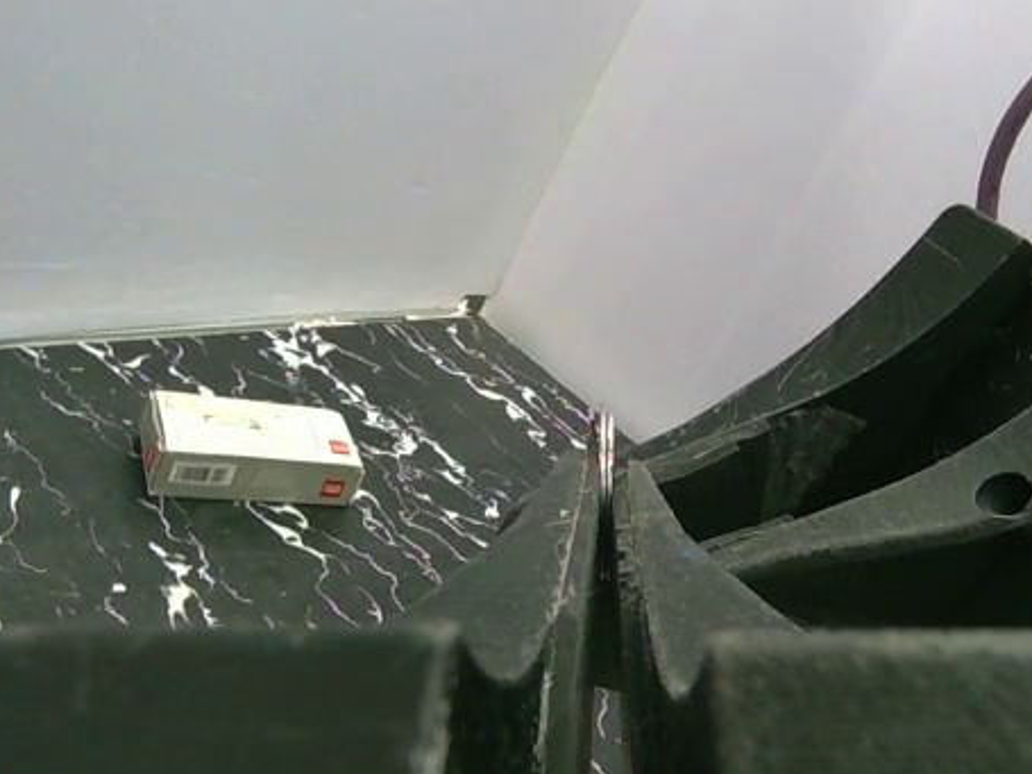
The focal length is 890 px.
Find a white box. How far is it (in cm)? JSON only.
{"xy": [209, 448], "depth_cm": 47.1}
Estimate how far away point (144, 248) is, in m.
0.588
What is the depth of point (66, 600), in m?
0.390
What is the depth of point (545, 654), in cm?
7.0
